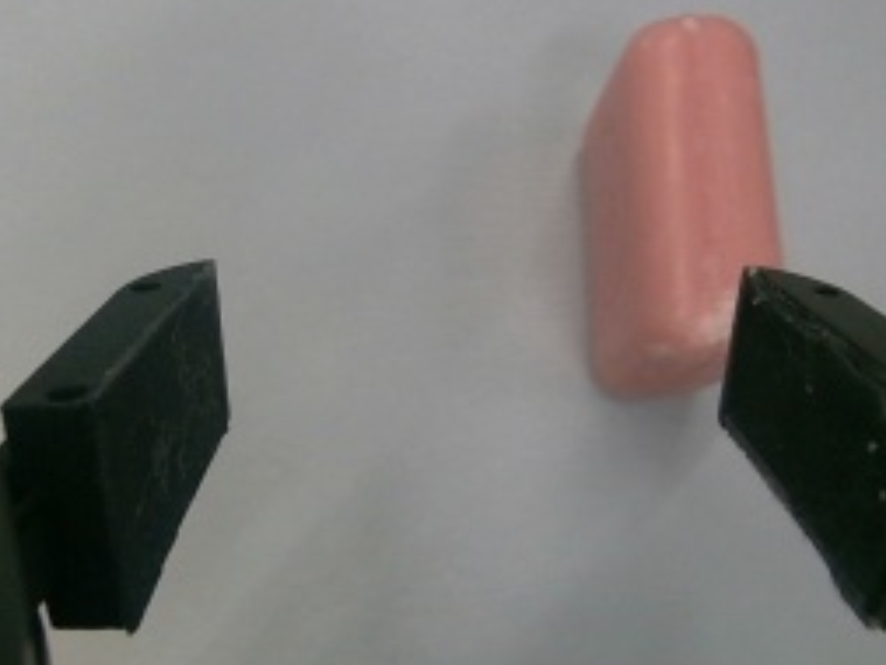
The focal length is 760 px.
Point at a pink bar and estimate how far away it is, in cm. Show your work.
Location: (677, 169)
Edge pixels: (669, 23), (691, 389)
Size in pixels = √((691 − 669)² + (389 − 23)²) = 367 px
Actual size ≈ 8.0 cm
Distance from the camera = focal length × actual size ÷ size in pixels = 760 × 8.0 ÷ 367 = 16.6 cm
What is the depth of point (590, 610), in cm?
18.3
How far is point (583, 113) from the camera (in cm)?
21.7
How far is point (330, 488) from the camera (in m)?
0.189
